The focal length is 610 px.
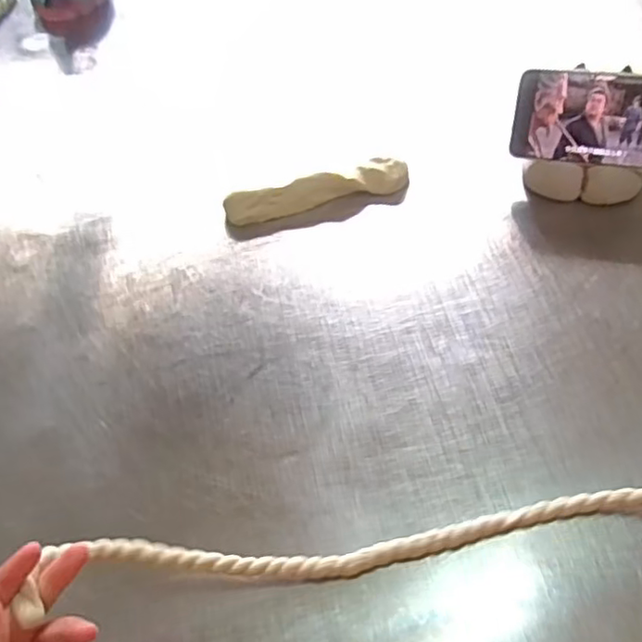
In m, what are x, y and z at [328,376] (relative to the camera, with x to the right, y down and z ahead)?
(0.008, 0.048, 0.490)

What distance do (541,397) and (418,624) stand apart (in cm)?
19.4

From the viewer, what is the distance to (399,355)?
494 mm

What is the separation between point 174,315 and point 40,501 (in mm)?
187

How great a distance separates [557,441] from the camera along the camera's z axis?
1.406 feet

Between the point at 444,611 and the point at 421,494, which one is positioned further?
the point at 421,494

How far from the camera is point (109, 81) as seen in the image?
0.83 meters

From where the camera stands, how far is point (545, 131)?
561 mm

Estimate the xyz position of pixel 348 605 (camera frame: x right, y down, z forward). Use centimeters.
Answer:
(1.9, 19.0, 37.9)

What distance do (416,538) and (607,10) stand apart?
72.3cm

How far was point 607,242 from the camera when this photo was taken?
1.762 ft

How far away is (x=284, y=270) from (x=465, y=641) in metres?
0.35

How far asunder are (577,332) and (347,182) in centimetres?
25.9

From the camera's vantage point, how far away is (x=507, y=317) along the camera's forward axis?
1.643ft

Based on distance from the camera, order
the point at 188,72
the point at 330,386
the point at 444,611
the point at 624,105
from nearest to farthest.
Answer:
1. the point at 444,611
2. the point at 330,386
3. the point at 624,105
4. the point at 188,72

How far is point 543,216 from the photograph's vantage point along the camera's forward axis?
0.57 m

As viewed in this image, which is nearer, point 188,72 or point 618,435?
point 618,435

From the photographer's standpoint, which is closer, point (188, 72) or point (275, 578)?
point (275, 578)

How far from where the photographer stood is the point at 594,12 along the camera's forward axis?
79.6 cm

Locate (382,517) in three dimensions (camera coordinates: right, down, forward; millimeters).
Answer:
(44, 140, 411)

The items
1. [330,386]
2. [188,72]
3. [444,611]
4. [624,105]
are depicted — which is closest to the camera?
[444,611]

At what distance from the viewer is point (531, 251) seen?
540mm

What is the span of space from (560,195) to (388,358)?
23.3cm
